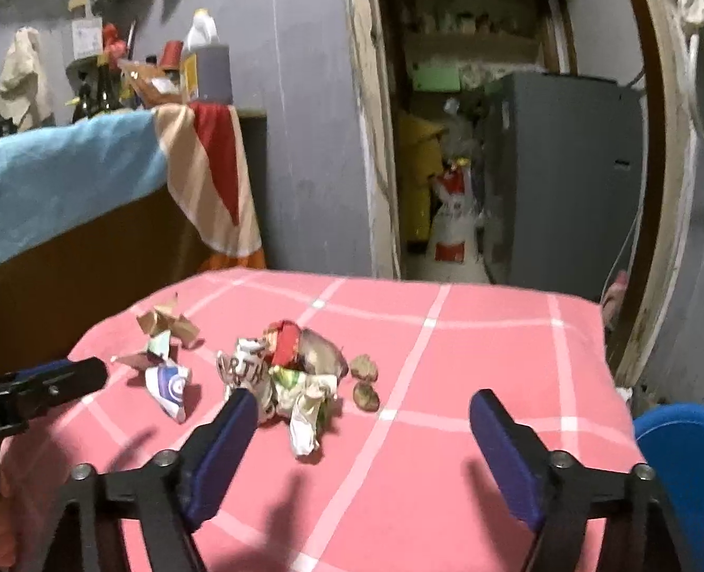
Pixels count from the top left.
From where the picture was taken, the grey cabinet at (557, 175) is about 0.806m away.
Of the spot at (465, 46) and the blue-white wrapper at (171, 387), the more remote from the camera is the spot at (465, 46).
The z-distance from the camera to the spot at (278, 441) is 0.167m.
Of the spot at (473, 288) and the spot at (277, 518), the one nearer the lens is the spot at (277, 518).
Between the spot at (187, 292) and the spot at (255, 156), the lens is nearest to the spot at (187, 292).
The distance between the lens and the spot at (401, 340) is 0.247m.
